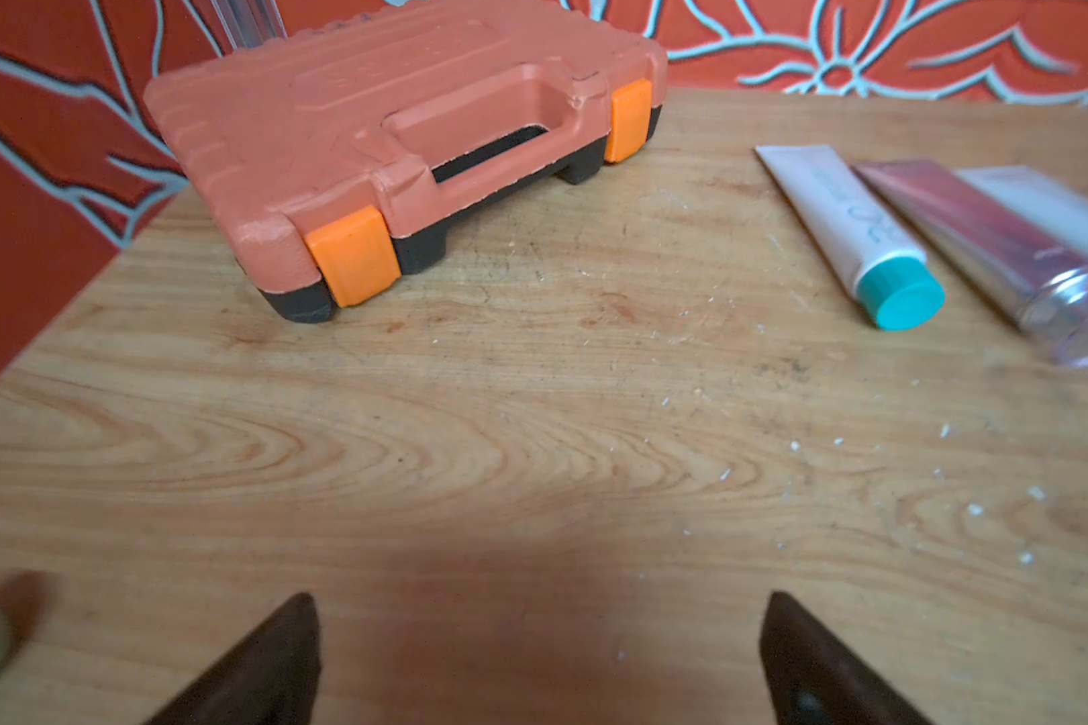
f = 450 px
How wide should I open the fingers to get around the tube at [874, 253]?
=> 0.038 m.
